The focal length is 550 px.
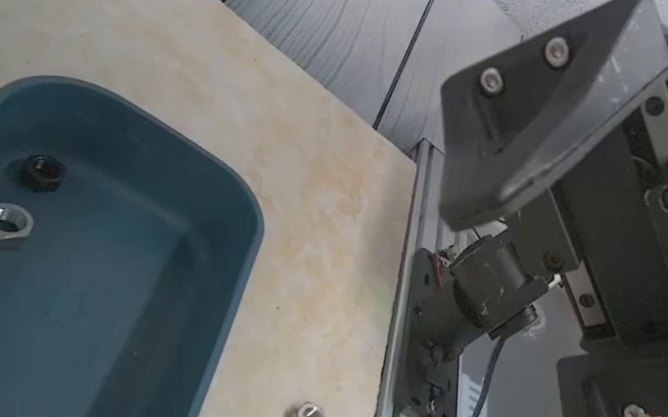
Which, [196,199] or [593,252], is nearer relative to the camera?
[593,252]

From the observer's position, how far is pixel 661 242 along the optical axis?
151 mm

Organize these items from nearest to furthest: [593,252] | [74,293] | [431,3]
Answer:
[593,252] < [74,293] < [431,3]

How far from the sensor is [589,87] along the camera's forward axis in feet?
0.374

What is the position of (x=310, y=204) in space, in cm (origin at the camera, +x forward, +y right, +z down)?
(58.8, -1.6, -0.2)

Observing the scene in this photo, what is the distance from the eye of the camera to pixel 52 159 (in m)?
0.451

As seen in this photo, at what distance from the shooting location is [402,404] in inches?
19.73

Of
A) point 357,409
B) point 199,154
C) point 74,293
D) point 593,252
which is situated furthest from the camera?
point 357,409

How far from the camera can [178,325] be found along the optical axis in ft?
1.429

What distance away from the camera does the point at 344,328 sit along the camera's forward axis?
0.526 metres

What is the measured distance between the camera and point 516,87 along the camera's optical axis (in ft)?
0.485

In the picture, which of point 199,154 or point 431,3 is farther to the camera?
point 431,3

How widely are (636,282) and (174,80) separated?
491 millimetres

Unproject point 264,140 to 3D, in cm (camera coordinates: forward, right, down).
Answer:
(60.1, -6.0, -6.3)

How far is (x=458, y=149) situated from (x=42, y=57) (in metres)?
0.450

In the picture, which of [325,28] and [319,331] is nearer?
[319,331]

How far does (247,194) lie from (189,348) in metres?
0.110

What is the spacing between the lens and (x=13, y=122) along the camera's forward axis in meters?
0.421

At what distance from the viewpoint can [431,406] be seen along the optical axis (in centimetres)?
51.0

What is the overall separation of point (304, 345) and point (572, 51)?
0.394 metres

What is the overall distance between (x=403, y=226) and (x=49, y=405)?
0.379 m

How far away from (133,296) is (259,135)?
0.216 m

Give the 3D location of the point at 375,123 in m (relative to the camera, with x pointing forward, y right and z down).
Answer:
(0.804, 0.065, -0.113)
